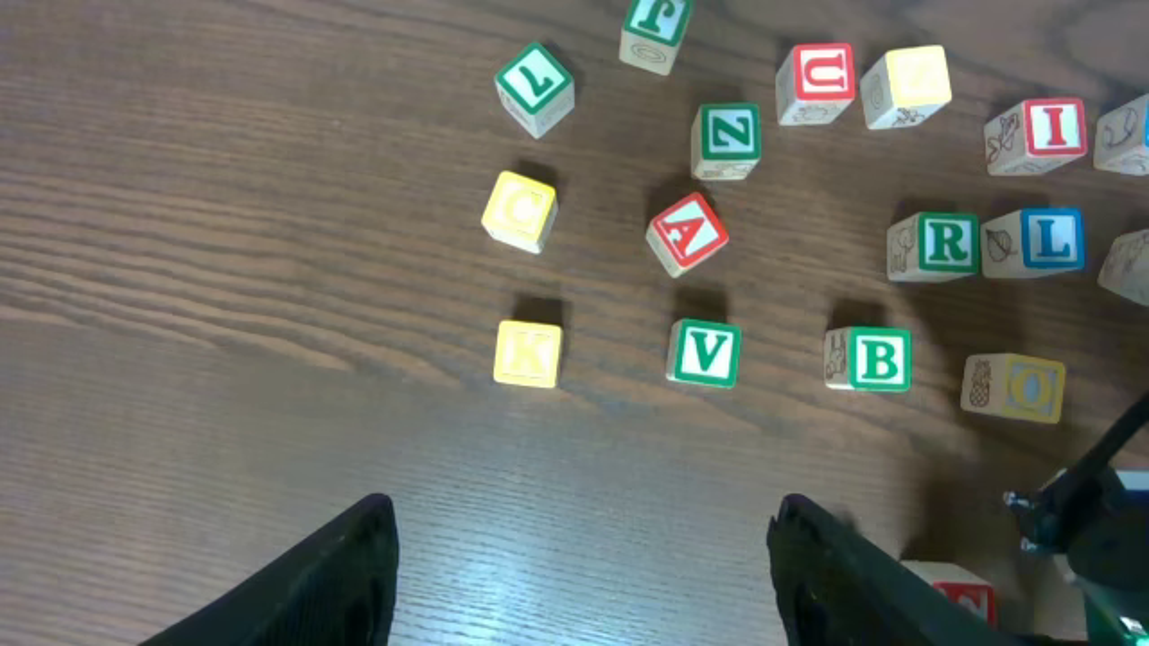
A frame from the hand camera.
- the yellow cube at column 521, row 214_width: 3.2 cm
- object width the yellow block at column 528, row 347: 3.0 cm
